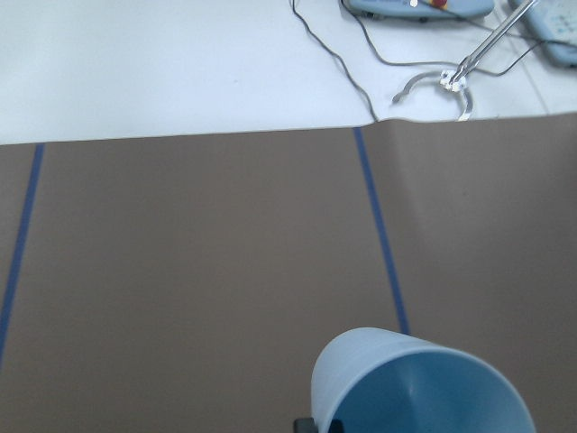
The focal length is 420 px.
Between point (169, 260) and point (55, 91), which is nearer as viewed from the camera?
point (169, 260)

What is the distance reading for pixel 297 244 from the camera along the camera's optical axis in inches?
18.78

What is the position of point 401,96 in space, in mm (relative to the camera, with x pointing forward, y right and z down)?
(737, 198, -214)

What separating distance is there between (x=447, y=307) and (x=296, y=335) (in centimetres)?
16.9

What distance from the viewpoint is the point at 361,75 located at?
0.761 meters

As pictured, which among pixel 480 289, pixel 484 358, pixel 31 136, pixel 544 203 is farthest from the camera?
pixel 31 136

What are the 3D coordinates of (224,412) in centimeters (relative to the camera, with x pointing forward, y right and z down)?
(38.9, -6.0, 18.0)

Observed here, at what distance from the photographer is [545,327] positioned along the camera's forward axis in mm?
456

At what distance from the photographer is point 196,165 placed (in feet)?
1.687

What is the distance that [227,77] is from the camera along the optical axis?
28.82 inches

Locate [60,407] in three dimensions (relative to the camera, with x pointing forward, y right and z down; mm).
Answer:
(379, -207, 171)

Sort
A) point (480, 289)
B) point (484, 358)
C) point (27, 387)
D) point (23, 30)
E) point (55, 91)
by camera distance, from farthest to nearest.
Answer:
point (23, 30), point (55, 91), point (480, 289), point (484, 358), point (27, 387)

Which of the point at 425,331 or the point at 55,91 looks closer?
the point at 425,331

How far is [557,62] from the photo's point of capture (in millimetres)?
794

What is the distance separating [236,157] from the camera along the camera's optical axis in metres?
0.525

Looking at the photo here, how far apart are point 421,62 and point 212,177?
1.655ft

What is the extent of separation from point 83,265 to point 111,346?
0.094m

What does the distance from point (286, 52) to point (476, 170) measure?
1.357 feet

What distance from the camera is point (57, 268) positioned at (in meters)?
0.440

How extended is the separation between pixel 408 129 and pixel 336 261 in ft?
0.724

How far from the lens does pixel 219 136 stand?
0.538 m

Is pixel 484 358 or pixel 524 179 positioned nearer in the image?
pixel 484 358

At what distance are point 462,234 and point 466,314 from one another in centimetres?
9.9
